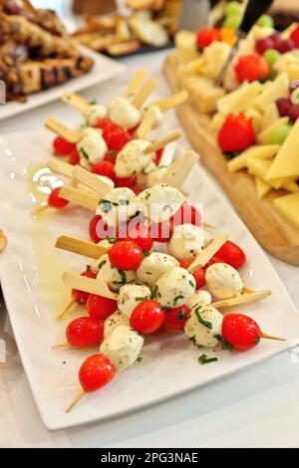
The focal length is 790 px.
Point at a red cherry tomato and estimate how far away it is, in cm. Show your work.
Position in the image: (236, 133)
Opposite edges: (225, 151), (246, 117)
Size in the image = √((246 - 225)² + (151 - 117)²) = 40 px
Physical size ≈ 3.4 cm
Depth = focal length · physical size / size in the image = 790 · 3.4 / 40 = 67.2 cm
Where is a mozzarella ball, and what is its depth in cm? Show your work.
Position in the image: (121, 206)
Opposite edges: (97, 208), (145, 206)
Size in the image = √((145 - 97)² + (208 - 206)²) = 48 px
Physical size ≈ 3.3 cm
Depth = focal length · physical size / size in the image = 790 · 3.3 / 48 = 54.3 cm
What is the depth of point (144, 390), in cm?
47.0
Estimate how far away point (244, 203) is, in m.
0.646
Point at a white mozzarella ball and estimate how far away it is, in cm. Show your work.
Position in the image: (123, 347)
Opposite edges: (113, 362), (133, 330)
Size in the image = √((133 - 113)² + (362 - 330)²) = 38 px
Physical size ≈ 2.3 cm
Depth = focal length · physical size / size in the image = 790 · 2.3 / 38 = 47.8 cm
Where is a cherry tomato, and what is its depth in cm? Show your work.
Position in the image: (240, 332)
Opposite edges: (223, 318), (257, 344)
Size in the image = √((257 - 223)² + (344 - 318)²) = 43 px
Physical size ≈ 2.6 cm
Depth = focal length · physical size / size in the image = 790 · 2.6 / 43 = 47.8 cm
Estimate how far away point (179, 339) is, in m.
0.506
